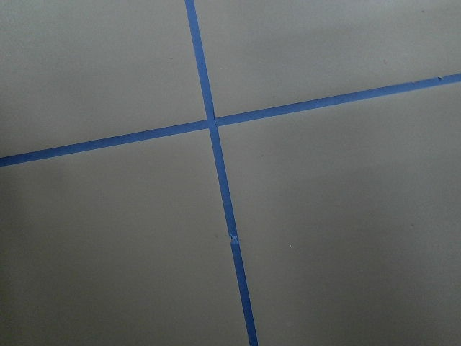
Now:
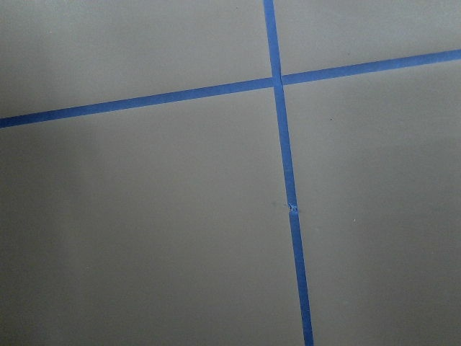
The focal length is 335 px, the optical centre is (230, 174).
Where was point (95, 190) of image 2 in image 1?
[42, 234]
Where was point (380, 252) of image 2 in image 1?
[316, 274]
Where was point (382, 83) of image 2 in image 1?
[305, 121]
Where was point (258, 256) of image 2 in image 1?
[205, 286]
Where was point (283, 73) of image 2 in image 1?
[216, 116]
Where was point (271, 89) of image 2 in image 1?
[207, 130]
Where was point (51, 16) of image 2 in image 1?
out of view
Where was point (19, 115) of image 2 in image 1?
out of view
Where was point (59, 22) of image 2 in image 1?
[1, 75]
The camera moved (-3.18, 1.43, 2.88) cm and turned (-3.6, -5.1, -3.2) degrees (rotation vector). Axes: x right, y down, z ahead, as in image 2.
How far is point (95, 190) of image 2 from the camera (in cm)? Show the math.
Match in image 1: (42, 234)
Lens distortion: small
With the camera's turn undone = (42, 234) rotated by (3.6, 5.1, 3.2) degrees = (78, 201)
Disparity in x = 78 − 95 = -17 px
Pixels from centre = 78 − 230 = -152 px
Depth = (focal length × move right − pixels from centre × move ahead) / disparity = (335 × (-3.18) − (-152) × 2.88) / (-17) = (-1065.3 − (-437.76)) / (-17) = -627.54 / (-17) = 36.9 cm
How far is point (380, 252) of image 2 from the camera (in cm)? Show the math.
Match in image 1: (316, 274)
Lens distortion: small
With the camera's turn undone = (316, 274) rotated by (3.6, 5.1, 3.2) degrees = (342, 259)
Disparity in x = 342 − 380 = -38 px
Pixels from centre = 342 − 230 = 112 px
Depth = (focal length × move right − pixels from centre × move ahead) / disparity = (335 × (-3.18) − 112 × 2.88) / (-38) = (-1065.3 − 322.56) / (-38) = -1387.86 / (-38) = 36.5 cm
